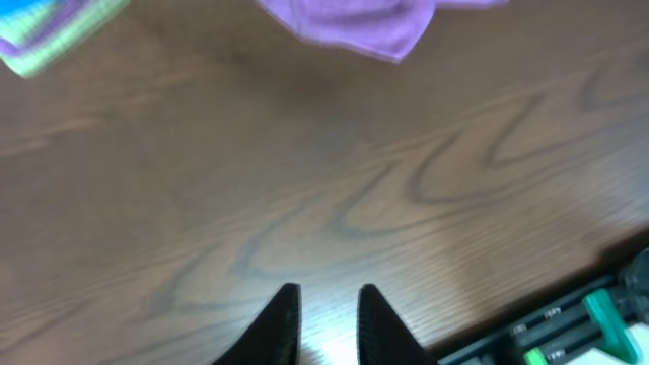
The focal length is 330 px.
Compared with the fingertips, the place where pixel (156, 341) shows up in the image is lower.
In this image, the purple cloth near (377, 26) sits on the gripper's right.
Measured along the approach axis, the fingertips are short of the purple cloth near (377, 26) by 32.9 centimeters.
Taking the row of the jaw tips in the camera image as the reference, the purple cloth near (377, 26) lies above it.
